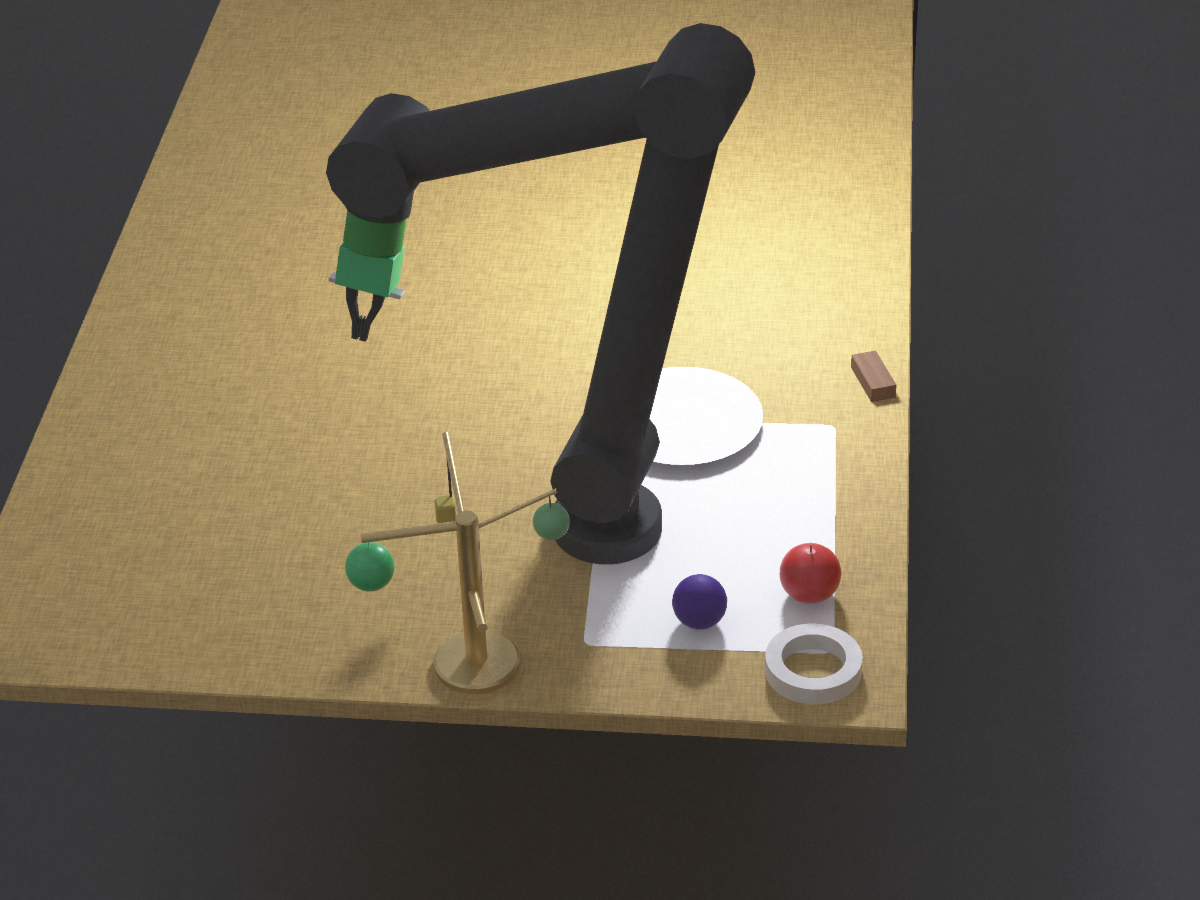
The distance separating the surface at [500, 657] and the charger @ [445, 509] is roughly 0.19 m.
The distance separating the surface at [450, 657] and the ball @ [551, 521] is roughly 0.24 m.
The distance separating the surface at [353, 277] and the surface at [842, 740] is roughly 0.81 m.
The distance separating the surface at [692, 242] and the surface at [617, 108] is roughly 0.19 m.
